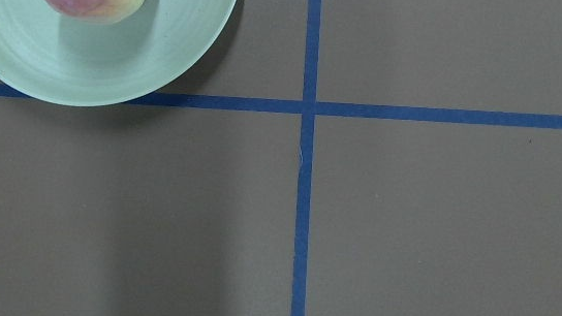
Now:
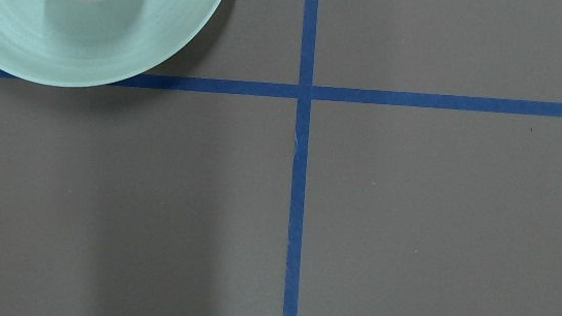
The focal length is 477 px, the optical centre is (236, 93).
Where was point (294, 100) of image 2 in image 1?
[298, 116]
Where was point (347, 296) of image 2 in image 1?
[353, 306]
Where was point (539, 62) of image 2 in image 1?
[537, 76]
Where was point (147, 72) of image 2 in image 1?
[157, 91]
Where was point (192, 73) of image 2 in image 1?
[200, 91]
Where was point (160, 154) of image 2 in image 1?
[170, 169]
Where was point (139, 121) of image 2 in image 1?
[150, 137]
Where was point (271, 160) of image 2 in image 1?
[277, 174]
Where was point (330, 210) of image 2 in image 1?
[334, 222]
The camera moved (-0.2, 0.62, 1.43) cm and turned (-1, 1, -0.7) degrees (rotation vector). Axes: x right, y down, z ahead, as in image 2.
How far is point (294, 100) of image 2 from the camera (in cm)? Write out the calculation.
Same point in image 1: (298, 116)
Lens distortion: small
Without the rotation = (298, 116) rotated by (1, -1, 0.7) degrees = (289, 108)
Shift in y = 108 - 100 = 8 px, too small to triangulate
Depth ~ 35.9 cm
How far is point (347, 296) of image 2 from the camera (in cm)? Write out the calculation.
Same point in image 1: (353, 306)
Lens distortion: small
Without the rotation = (353, 306) rotated by (1, -1, 0.7) degrees = (341, 297)
Shift in x = 341 - 347 = -6 px, too small to triangulate
Depth ~ 35.0 cm
